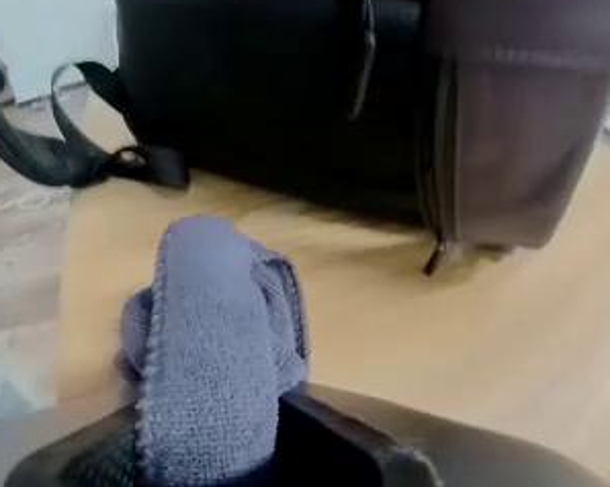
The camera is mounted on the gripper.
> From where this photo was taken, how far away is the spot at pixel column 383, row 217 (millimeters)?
239 mm
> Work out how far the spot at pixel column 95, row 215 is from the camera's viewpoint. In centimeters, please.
20.2 cm
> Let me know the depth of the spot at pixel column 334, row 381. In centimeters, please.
15.1 cm
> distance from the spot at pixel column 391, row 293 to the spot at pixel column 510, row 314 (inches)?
3.3 in
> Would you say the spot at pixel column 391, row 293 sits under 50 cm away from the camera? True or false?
True
